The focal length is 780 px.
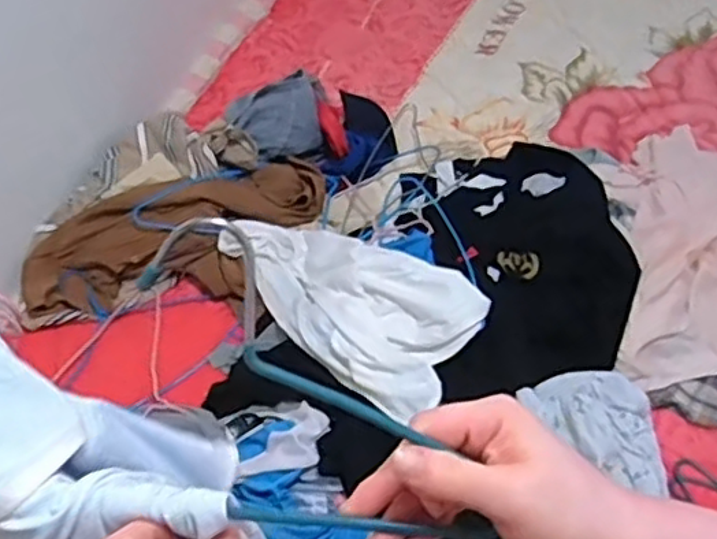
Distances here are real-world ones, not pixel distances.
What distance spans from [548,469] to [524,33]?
1.48 metres

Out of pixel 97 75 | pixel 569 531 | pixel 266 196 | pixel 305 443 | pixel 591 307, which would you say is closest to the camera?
pixel 569 531

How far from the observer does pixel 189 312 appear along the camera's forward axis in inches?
50.38

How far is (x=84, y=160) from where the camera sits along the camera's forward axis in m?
1.52

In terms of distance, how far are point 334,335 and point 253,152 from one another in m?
0.43

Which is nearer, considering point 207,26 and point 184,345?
point 184,345

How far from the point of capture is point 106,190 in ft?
4.40

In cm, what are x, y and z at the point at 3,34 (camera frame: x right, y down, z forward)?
(-64.9, -43.0, 142.5)

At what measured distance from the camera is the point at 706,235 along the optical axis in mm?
1203

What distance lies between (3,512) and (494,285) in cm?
89.8

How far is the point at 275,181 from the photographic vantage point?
1.35 m

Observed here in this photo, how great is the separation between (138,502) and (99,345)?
904mm

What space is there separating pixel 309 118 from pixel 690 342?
0.73m

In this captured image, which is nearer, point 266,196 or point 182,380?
point 182,380

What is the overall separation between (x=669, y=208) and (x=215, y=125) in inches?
30.20

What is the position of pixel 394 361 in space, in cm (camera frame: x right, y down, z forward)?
(4.9, 12.2, 104.0)

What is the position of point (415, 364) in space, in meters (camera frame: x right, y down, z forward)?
(0.076, 0.126, 1.038)

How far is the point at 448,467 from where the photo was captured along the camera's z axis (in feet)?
1.16

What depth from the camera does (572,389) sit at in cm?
106.9

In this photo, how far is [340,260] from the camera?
46.49 inches

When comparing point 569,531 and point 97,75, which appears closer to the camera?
point 569,531

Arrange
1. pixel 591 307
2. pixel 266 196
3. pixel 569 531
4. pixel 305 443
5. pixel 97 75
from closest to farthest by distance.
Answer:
pixel 569 531, pixel 305 443, pixel 591 307, pixel 266 196, pixel 97 75

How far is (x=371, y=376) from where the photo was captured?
1020 millimetres
